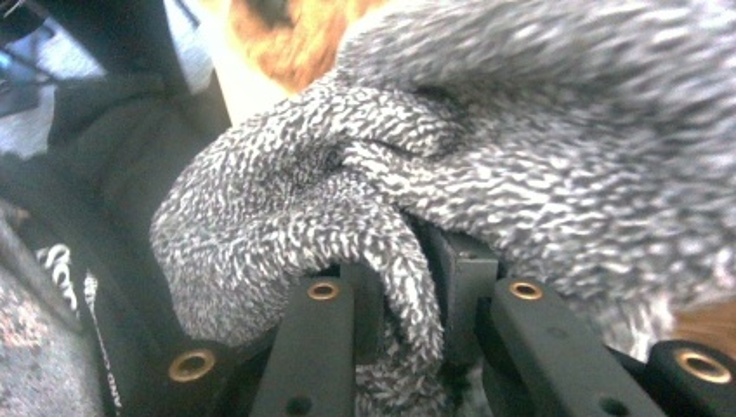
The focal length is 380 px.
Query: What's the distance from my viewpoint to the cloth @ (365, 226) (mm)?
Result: 82
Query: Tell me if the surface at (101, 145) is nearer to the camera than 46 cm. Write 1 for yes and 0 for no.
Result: 1
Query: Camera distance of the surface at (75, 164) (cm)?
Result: 22.1
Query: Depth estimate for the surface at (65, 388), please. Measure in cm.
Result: 14.5
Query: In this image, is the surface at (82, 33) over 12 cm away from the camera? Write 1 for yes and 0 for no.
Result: 1
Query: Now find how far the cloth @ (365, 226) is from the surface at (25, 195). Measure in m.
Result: 0.209
